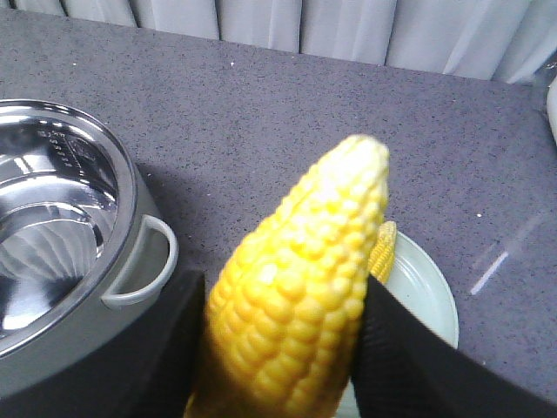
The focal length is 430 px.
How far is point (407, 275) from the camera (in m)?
0.432
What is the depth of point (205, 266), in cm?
44.9
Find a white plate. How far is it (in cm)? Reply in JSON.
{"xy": [416, 282], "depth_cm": 42.8}
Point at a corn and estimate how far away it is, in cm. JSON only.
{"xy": [285, 308], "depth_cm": 9.4}
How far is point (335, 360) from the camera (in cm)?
9.8
